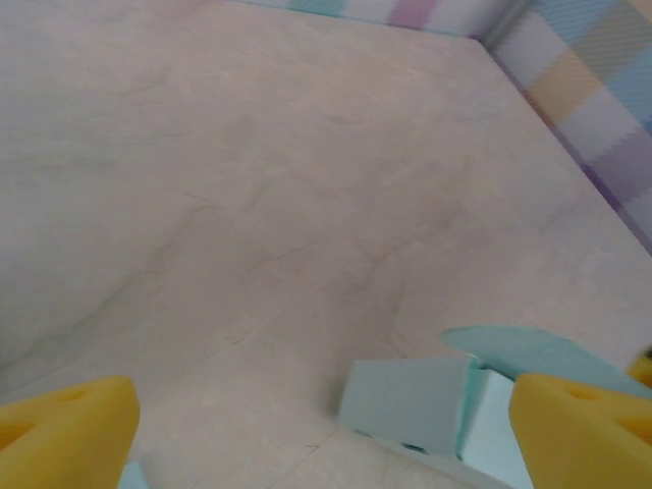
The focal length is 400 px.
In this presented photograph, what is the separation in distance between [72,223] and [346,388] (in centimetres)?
20.0

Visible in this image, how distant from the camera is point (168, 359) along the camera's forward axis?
23.3 centimetres

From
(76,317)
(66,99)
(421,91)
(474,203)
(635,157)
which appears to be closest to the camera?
(76,317)

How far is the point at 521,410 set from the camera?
0.090 metres

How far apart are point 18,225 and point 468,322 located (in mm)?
336

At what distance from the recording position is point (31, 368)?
0.668ft

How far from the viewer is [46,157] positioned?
265mm

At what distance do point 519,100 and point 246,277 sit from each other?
0.581 m

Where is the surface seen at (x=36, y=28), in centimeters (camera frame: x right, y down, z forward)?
(-22.7, -17.4, 31.6)

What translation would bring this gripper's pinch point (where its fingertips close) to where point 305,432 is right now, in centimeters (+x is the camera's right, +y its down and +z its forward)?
(-1.0, 7.9, 15.1)

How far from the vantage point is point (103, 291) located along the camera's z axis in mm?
237

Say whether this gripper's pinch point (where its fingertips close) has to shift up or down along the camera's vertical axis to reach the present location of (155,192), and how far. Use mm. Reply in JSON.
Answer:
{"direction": "up", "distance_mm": 74}

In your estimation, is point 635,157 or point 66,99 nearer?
point 66,99

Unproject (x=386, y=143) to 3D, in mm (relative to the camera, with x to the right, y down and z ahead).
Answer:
(72, -111, 431)

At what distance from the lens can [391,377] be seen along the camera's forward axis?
0.209 metres

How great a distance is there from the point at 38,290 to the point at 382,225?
0.855 ft

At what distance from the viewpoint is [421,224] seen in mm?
387

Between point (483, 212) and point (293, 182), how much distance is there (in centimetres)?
22.4

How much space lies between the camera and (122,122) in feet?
0.998

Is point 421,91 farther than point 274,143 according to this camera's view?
Yes

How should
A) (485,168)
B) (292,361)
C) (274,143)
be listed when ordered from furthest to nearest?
(485,168), (274,143), (292,361)

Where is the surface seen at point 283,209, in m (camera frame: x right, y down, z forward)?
(-0.030, -0.030, 0.326)

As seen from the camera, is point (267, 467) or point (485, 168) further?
point (485, 168)

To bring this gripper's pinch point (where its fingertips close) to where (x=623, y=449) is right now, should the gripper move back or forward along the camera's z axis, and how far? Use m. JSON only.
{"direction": "back", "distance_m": 0.032}

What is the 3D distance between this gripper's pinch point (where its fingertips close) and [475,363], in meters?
0.101

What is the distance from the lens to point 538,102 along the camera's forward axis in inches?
27.89

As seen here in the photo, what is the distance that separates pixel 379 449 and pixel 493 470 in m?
0.112
